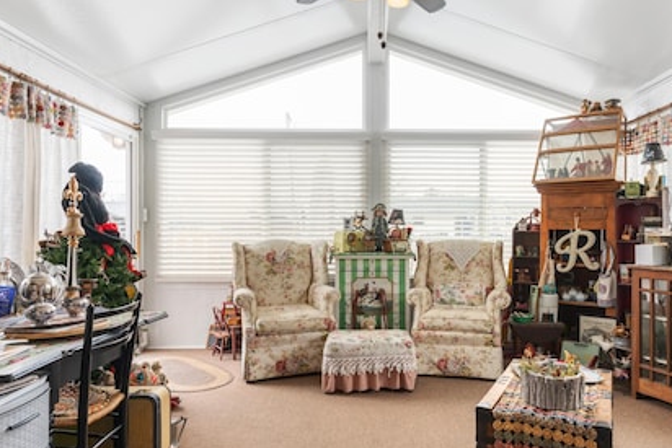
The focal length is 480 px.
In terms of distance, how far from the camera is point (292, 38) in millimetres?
4717

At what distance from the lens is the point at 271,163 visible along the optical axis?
5.17 m

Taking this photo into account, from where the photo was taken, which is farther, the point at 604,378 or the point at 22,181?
the point at 22,181

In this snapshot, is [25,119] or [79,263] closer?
[79,263]

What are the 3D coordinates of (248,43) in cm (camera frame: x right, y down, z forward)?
(-78, -166, 455)

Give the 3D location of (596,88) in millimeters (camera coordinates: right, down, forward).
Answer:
(2570, -1334, 4579)

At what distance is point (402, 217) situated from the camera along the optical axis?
4.67 metres

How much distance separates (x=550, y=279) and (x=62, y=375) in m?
3.59

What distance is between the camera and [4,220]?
3258 millimetres

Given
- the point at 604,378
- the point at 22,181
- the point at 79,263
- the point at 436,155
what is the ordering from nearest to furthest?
the point at 604,378 < the point at 79,263 < the point at 22,181 < the point at 436,155

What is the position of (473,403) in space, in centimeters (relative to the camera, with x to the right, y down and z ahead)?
(97, 126, 331)

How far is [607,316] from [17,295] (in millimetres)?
4111

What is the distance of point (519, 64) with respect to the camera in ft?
15.3

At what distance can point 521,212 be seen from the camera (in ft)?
16.3

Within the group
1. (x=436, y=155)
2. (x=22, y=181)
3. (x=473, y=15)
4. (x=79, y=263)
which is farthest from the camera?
(x=436, y=155)

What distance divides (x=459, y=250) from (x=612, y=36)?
2.14 meters

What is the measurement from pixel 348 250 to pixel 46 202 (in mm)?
2364

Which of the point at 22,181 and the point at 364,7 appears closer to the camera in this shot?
the point at 22,181

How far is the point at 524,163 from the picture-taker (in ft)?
16.3

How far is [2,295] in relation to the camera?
233cm

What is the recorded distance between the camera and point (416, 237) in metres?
5.10

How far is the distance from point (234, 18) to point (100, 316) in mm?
2781

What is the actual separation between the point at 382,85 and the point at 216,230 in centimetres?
232
